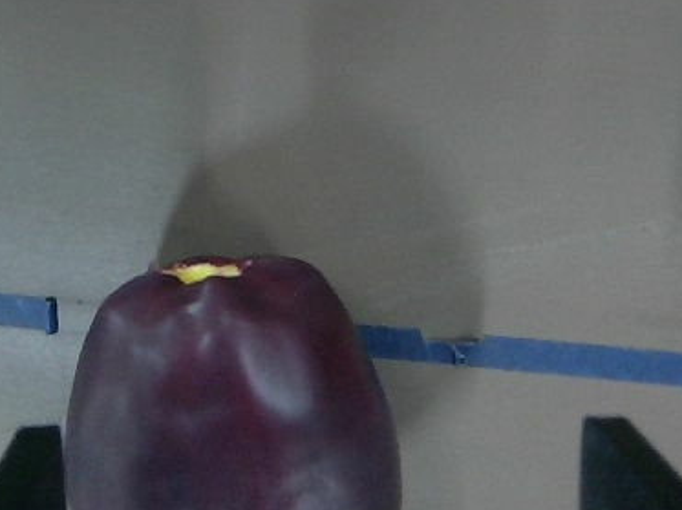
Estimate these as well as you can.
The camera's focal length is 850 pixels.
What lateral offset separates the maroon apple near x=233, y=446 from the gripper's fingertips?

0.016 m left.

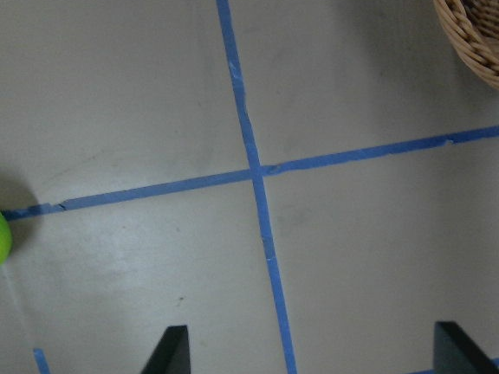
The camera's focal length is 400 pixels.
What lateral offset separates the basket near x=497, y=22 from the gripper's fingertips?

0.169 m right.

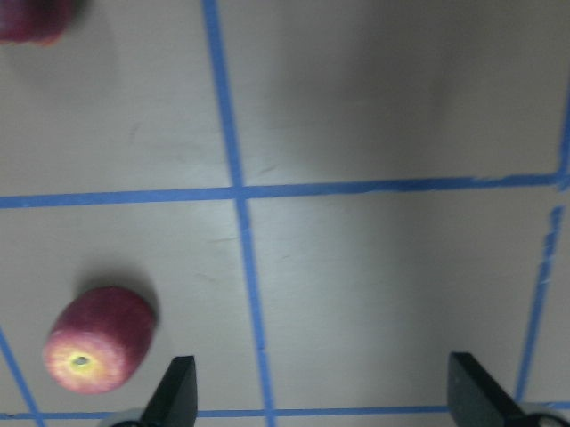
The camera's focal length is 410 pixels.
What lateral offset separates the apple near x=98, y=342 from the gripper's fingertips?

0.154 m left.

